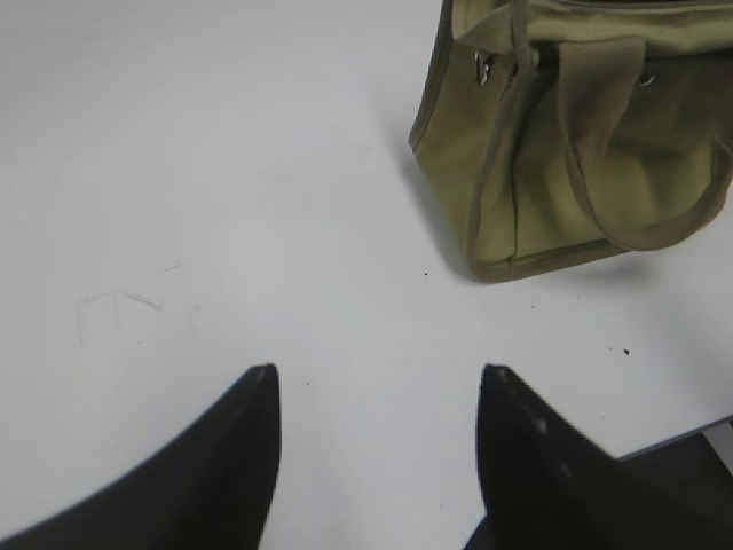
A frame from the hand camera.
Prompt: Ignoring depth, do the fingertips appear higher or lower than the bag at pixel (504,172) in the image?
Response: Lower.

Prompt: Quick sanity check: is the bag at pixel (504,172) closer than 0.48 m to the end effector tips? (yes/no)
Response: Yes.

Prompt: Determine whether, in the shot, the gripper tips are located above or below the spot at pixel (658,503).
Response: Above.

